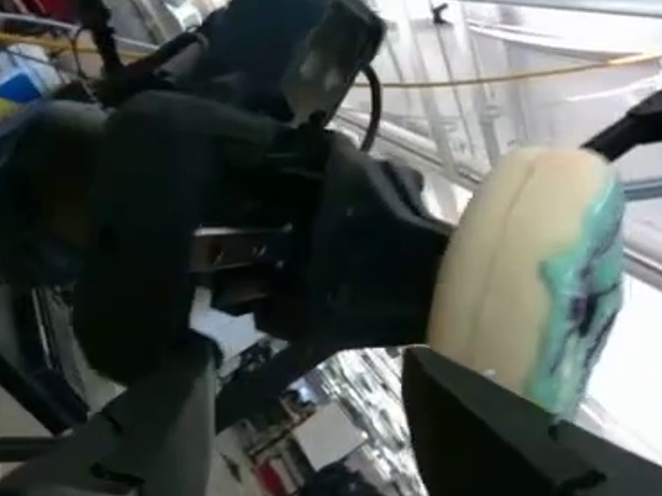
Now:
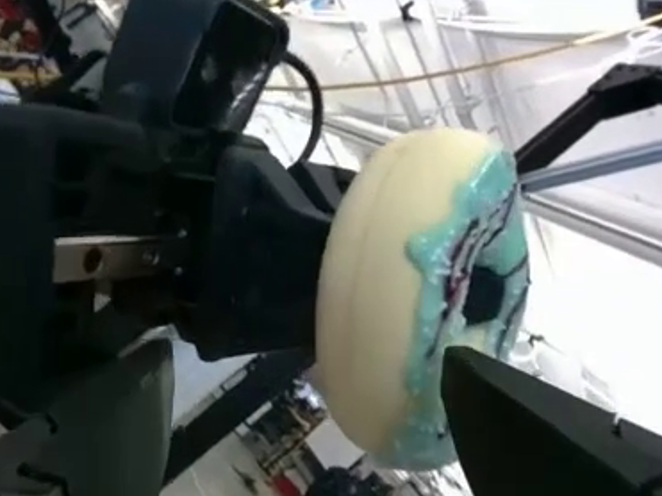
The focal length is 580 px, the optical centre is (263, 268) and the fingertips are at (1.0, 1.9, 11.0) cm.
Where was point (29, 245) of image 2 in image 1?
[174, 235]
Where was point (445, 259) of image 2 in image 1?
[575, 281]
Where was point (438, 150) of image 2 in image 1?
[569, 171]
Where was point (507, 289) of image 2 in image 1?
[599, 308]
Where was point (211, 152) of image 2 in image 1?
[313, 149]
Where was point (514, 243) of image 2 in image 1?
[612, 265]
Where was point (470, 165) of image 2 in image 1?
[596, 188]
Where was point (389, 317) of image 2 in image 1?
[515, 333]
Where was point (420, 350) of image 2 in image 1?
[545, 367]
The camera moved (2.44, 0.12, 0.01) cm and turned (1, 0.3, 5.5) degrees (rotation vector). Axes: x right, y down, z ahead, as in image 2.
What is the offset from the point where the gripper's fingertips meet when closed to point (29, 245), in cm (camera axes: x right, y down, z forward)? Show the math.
In image 1: (174, 235)
Lens distortion: small
Corrected for the turn = (174, 235) rotated by (-1, -0.3, -5.5) degrees = (169, 254)
Parallax in x = 169 - 29 = 140 px
Pixels from centre = 169 - 263 = -94 px
Depth = (focal length · move right - pixels from centre · move ahead) / parallax = (580 · 2.44 - (-94) · 0.01) / 140 = (1415.2 - (-0.94)) / 140 = 1416.14 / 140 = 10.1 cm
Right of the camera = (x - centre x) · depth / focal length = (29 - 263) · 10.1 / 580 = -4.1 cm
Down from the camera = (y - centre y) · depth / focal length = (245 - 268) · 10.1 / 580 = -0.4 cm
From the fingertips = (right, down, depth) - fingertips = (-4.1, -0.4, 10.1) - (1.0, 1.9, 11.0) = (-5.1, -2.3, -0.9) cm
Is that point where the fingertips would close? no
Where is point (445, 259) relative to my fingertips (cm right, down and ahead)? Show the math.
In image 1: (575, 281)
Lens distortion: small
Corrected for the turn = (575, 281) rotated by (-1, -0.3, -5.5) degrees = (571, 261)
Parallax in x = 571 - 445 = 126 px
Pixels from centre = 571 - 263 = 308 px
Depth = (focal length · move right - pixels from centre · move ahead) / parallax = (580 · 2.44 - 308 · 0.01) / 126 = (1415.2 - 3.08) / 126 = 1412.12 / 126 = 11.2 cm
Right of the camera = (x - centre x) · depth / focal length = (445 - 263) · 11.2 / 580 = 3.5 cm
Down from the camera = (y - centre y) · depth / focal length = (259 - 268) · 11.2 / 580 = -0.2 cm
From the fingertips = (right, down, depth) - fingertips = (3.5, -0.2, 11.2) - (1.0, 1.9, 11.0) = (2.5, -2.1, 0.2) cm
Is that point where the fingertips would close? no
